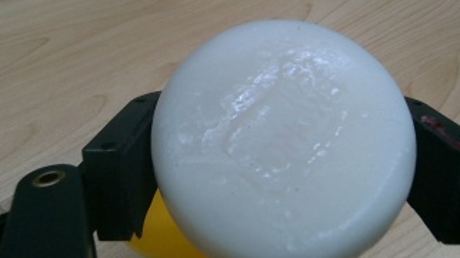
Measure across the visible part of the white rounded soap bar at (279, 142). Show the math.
Real span ≈ 6.3 cm
Endpoints: (152, 142), (415, 142)
Span in the image = 415 − 152 = 263 px
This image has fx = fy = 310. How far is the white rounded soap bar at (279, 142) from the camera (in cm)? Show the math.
Distance from the camera = focal length × real span ÷ span in the image = 310 × 6.3 ÷ 263 = 7.4 cm
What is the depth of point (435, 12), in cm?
25.6
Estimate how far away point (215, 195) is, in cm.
6.6
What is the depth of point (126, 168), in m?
0.068
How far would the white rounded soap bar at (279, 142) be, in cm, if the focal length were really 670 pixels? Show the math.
Distance from the camera = focal length × real span ÷ span in the image = 670 × 6.3 ÷ 263 = 16.0 cm
